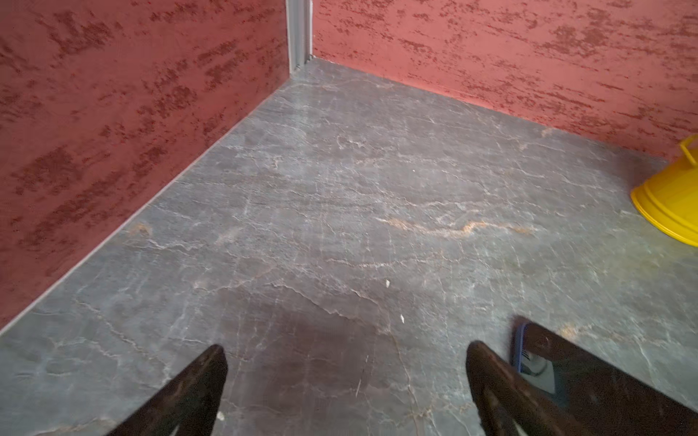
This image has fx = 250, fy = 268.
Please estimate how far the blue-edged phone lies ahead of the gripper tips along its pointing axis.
3.3 cm
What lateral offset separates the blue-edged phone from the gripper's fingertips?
18.8 cm to the right
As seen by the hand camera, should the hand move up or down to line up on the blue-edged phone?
down
